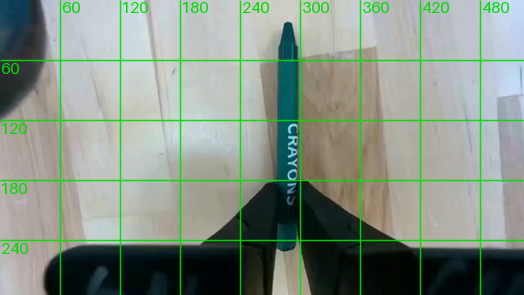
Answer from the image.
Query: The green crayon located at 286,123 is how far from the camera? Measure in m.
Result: 0.082 meters
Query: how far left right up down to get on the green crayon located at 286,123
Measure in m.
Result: Left by 0.003 meters, up by 0.035 meters
